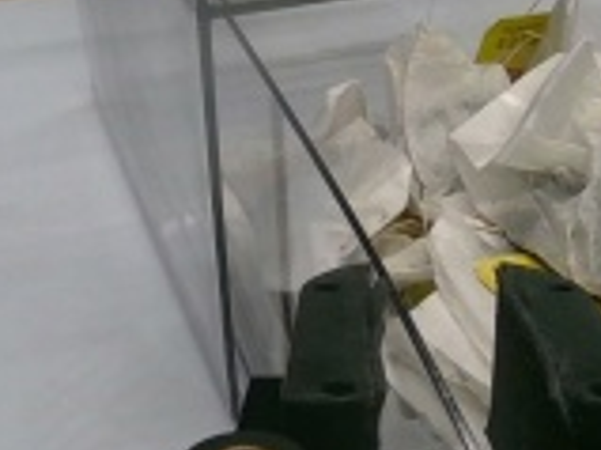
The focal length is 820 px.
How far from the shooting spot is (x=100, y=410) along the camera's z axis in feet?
0.707

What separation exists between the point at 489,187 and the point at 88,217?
15.7 cm

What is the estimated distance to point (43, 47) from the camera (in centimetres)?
38.3

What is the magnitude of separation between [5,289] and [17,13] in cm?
20.5

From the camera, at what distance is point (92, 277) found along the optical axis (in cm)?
25.7

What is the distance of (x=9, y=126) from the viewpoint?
1.074 ft

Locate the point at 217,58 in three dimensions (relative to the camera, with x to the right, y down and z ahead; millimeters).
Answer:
(-13, -27, 139)

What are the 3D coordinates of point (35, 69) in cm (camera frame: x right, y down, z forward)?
(-11.2, -6.6, 36.5)

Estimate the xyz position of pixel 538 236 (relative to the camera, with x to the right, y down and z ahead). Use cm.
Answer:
(4.9, 0.2, 16.5)

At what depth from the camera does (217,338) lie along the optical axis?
21.6cm

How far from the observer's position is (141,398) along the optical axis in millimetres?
218

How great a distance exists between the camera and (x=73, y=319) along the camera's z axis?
0.243 m

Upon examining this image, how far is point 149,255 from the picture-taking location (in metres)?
0.266

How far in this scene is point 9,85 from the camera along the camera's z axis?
353mm
